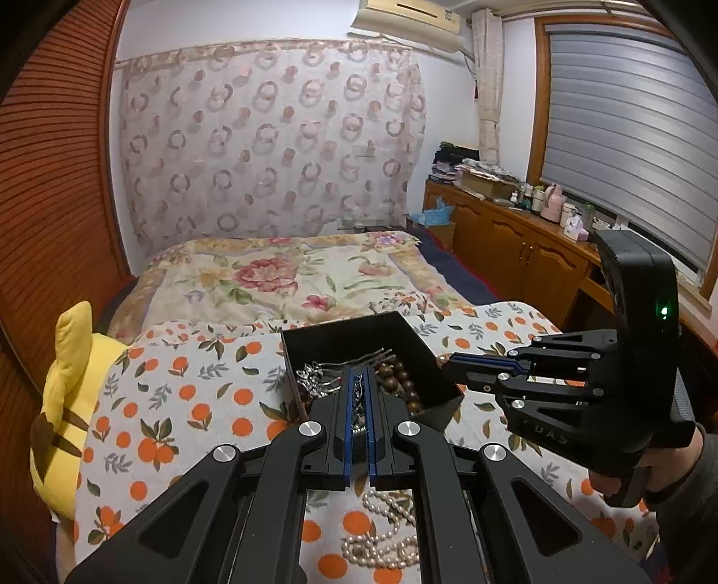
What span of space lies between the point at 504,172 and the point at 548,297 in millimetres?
919

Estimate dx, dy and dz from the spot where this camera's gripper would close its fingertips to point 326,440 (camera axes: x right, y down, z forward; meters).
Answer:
(-0.009, 0.004, -0.058)

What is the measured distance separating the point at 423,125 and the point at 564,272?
1.561 metres

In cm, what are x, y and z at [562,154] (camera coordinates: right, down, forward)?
(141.4, -104.8, 130.2)

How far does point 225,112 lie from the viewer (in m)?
1.373

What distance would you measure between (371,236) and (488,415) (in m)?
1.286

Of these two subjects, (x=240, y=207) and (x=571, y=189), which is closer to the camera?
(x=571, y=189)

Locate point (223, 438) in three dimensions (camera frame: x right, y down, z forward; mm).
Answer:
(-125, 123, 213)

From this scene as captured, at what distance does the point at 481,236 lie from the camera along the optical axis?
1.677 metres

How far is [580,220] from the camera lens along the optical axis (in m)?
1.096

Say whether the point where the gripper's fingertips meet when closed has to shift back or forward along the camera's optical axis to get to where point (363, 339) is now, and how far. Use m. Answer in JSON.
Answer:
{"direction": "forward", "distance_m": 0.171}

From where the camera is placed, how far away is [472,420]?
25.3 centimetres

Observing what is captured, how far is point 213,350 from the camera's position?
0.306m

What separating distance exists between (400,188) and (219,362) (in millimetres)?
2118

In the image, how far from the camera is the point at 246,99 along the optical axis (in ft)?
4.504

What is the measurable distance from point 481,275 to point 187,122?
229.2 cm

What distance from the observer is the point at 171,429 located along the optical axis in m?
0.206

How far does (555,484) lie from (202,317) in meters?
0.928

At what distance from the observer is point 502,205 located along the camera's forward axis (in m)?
1.532

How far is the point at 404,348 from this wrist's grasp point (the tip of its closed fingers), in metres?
0.173

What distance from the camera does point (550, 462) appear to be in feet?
0.657

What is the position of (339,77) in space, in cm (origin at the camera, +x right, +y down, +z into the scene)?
(-13.4, -163.4, 147.8)

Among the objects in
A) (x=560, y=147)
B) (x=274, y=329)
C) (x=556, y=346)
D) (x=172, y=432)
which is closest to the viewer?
(x=556, y=346)

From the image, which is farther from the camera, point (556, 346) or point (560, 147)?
point (560, 147)

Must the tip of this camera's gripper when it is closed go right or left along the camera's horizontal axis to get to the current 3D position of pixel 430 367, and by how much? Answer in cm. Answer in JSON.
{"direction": "right", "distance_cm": 6.9}

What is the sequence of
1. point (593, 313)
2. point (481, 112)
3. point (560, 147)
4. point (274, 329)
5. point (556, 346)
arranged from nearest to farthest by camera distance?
point (556, 346) < point (274, 329) < point (593, 313) < point (560, 147) < point (481, 112)

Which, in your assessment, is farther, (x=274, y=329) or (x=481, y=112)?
(x=481, y=112)
